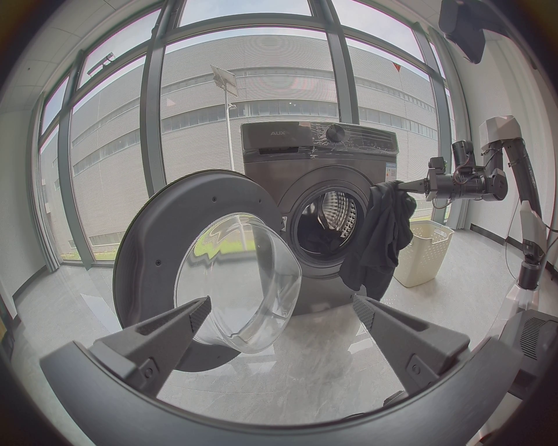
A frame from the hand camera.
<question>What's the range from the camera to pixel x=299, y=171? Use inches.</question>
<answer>18.2 in</answer>
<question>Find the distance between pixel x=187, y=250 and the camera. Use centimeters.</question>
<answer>20.6 cm</answer>
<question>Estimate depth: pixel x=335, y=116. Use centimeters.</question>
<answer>97.2 cm</answer>
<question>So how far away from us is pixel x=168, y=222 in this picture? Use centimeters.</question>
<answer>17.7 cm</answer>
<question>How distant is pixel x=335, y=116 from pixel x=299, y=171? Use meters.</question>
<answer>0.906 m</answer>
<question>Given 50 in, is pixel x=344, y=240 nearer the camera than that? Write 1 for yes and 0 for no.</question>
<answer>1</answer>
